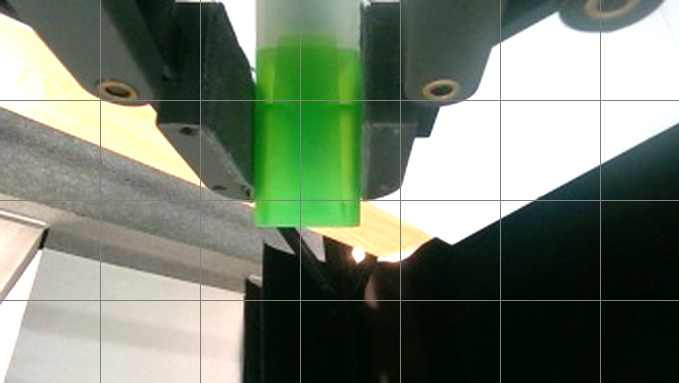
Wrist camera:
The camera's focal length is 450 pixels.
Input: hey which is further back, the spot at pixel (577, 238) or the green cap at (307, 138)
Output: The spot at pixel (577, 238).
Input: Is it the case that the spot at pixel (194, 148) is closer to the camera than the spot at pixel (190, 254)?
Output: Yes.
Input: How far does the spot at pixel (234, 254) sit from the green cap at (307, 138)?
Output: About 178.1 cm.
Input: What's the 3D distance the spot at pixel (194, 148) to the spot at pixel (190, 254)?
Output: About 179.0 cm.
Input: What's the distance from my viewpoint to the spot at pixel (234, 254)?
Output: About 180.8 cm.
